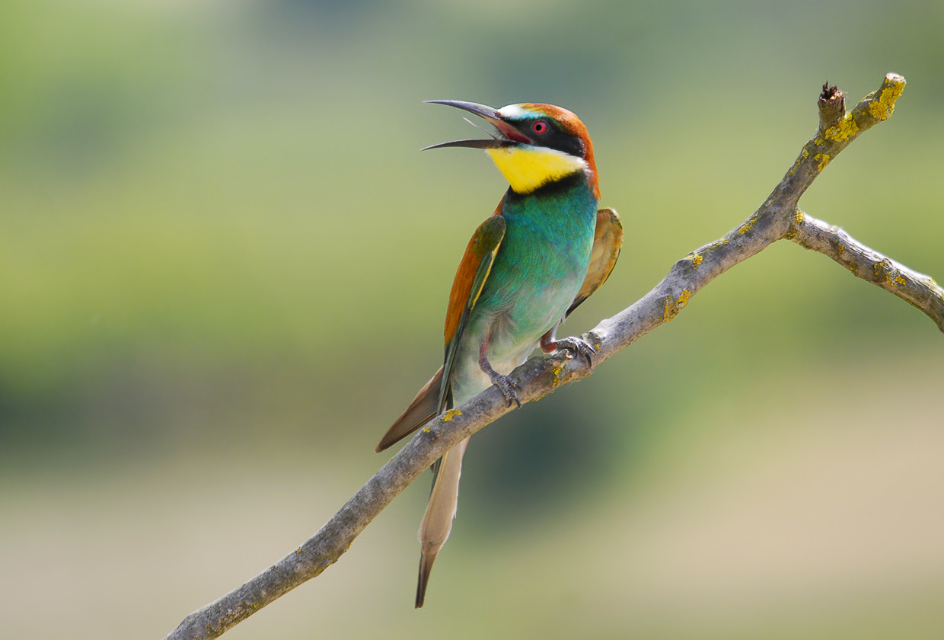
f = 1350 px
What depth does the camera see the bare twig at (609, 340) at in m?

Its depth is about 0.562 meters.

